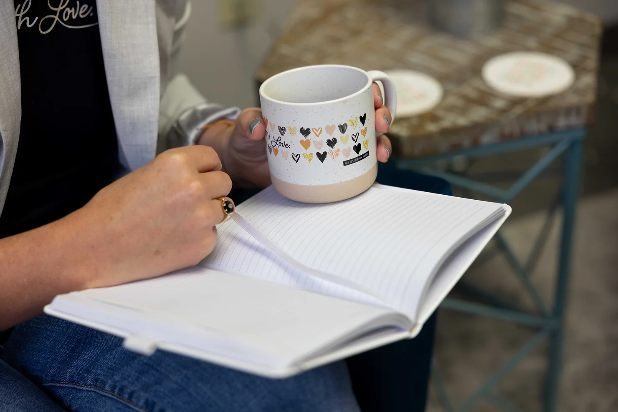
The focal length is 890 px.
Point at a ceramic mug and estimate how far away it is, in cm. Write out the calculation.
Location: (322, 130)
Endpoints: (310, 202), (333, 65)
Apparent size = sqrt((333 - 310)^2 + (202 - 65)^2) = 139 px
True size ≈ 9.6 cm
Distance = focal length * true size / apparent size = 890 * 9.6 / 139 = 61.5 cm
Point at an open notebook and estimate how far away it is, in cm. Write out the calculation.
Location: (301, 280)
Endpoints: (49, 314), (508, 214)
Apparent size = sqrt((508 - 49)^2 + (314 - 214)^2) = 470 px
True size ≈ 29.2 cm
Distance = focal length * true size / apparent size = 890 * 29.2 / 470 = 55.3 cm
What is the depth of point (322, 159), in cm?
60.4
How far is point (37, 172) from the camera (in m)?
0.68
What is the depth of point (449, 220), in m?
0.58
